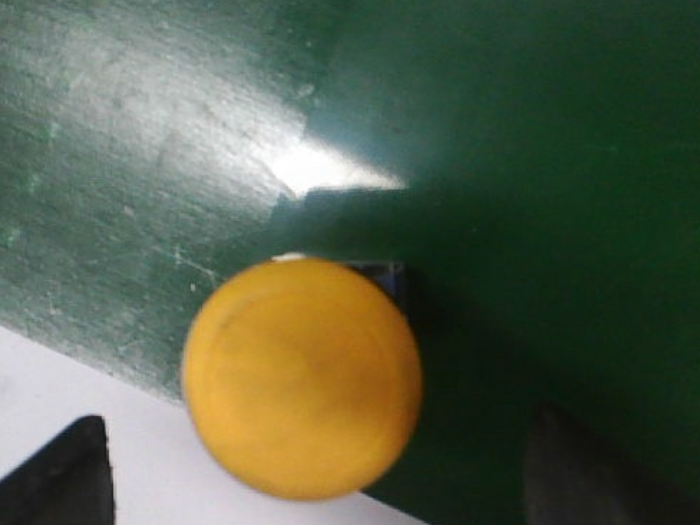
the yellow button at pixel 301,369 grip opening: 4.1 cm
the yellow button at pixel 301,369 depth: 11.5 cm
